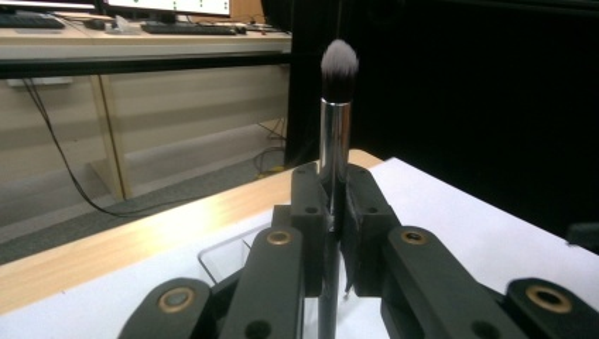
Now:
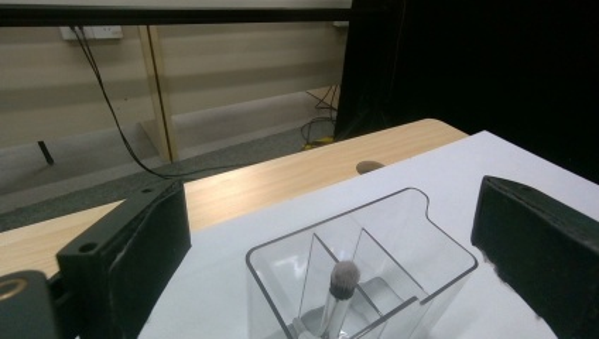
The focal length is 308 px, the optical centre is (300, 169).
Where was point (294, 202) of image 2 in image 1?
[239, 225]
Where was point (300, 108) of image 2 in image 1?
[252, 139]
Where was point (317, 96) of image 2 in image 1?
[268, 128]
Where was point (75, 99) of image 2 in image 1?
[20, 143]
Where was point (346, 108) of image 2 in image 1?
[293, 139]
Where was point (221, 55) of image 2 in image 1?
[172, 95]
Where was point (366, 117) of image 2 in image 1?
[313, 146]
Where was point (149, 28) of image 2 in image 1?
[99, 73]
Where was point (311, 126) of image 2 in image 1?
[263, 156]
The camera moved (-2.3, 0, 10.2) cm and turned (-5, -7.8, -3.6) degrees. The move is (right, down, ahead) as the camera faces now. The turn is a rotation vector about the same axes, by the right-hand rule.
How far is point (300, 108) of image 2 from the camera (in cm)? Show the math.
Same point in image 1: (252, 139)
Lens distortion: small
Corrected for the turn = (252, 139) rotated by (5, 7.8, 3.6) degrees = (297, 110)
Shift in x = 297 − 300 = -3 px, too small to triangulate
Depth ≈ 213.6 cm
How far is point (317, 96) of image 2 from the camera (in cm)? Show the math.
Same point in image 1: (268, 128)
Lens distortion: small
Corrected for the turn = (268, 128) rotated by (5, 7.8, 3.6) degrees = (313, 100)
Shift in x = 313 − 317 = -4 px, too small to triangulate
Depth ≈ 219.5 cm
